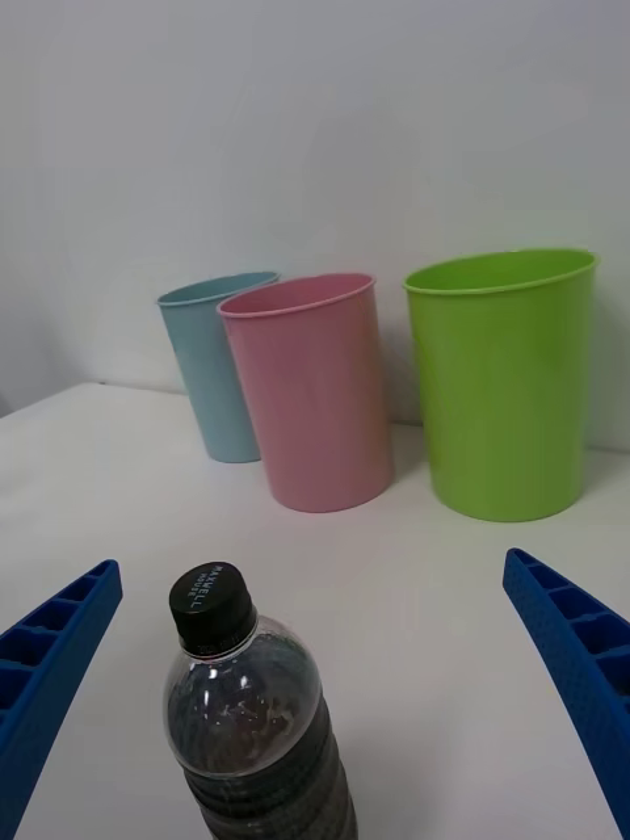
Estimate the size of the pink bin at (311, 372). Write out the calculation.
Physical span ≈ 26.6 cm
Edges: (292, 280), (349, 506)
Apparent span = √((349 - 292)² + (506 - 280)²) = 233 px
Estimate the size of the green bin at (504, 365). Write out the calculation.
Physical span ≈ 26.6 cm
Edges: (500, 253), (500, 520)
Apparent span = 520 - 253 = 267 px
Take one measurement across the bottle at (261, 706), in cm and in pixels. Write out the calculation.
Physical span ≈ 6.5 cm
Edges: (167, 732), (321, 691)
Apparent span = √((321 - 167)² + (732 - 691)²) = 159 px
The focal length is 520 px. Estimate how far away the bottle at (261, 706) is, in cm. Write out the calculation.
Distance = focal length · physical span / apparent span = 520 · 6.5 / 159 = 21.3 cm
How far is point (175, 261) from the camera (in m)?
0.834
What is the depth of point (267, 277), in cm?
71.3
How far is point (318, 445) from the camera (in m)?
0.519
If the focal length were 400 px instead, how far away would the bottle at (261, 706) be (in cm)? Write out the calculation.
Distance = focal length · physical span / apparent span = 400 · 6.5 / 159 = 16.4 cm
